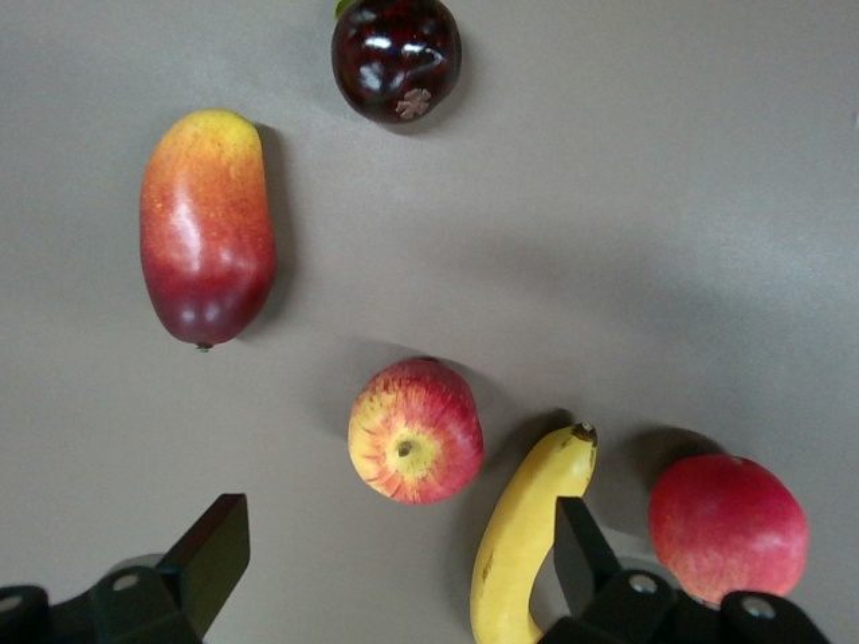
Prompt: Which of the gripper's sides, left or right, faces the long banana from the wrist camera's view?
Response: Right

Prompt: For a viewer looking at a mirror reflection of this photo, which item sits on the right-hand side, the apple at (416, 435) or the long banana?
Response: The apple

